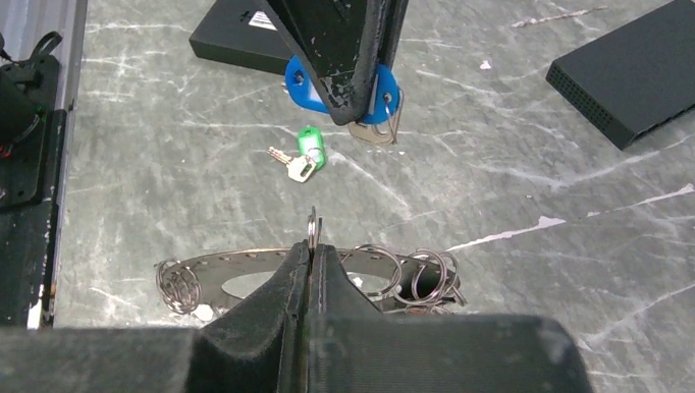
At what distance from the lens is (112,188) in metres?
0.416

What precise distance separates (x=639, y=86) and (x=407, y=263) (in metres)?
0.262

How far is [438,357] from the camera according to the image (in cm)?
3.2

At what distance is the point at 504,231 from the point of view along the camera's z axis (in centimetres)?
36.6

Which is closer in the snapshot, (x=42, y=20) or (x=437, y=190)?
(x=437, y=190)

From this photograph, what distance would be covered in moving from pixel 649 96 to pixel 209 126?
406 mm

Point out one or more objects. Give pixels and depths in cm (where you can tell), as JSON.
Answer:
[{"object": "keyring", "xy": [228, 266]}, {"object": "blue-tagged key", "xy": [379, 88], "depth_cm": 15.4}]

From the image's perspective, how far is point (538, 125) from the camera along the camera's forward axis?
1.356 feet

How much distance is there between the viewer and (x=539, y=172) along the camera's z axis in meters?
0.391

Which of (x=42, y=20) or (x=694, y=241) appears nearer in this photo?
(x=694, y=241)

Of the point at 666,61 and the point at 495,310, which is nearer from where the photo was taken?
the point at 495,310

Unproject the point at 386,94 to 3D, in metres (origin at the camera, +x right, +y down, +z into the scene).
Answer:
(0.014, -0.036, 0.155)

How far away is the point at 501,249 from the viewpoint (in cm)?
35.9

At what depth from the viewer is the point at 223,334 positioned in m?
0.072

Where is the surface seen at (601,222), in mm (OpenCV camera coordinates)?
(207, 21, 364)

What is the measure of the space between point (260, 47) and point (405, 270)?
0.272 metres

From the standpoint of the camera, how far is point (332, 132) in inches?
16.84

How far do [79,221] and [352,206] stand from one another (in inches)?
10.02
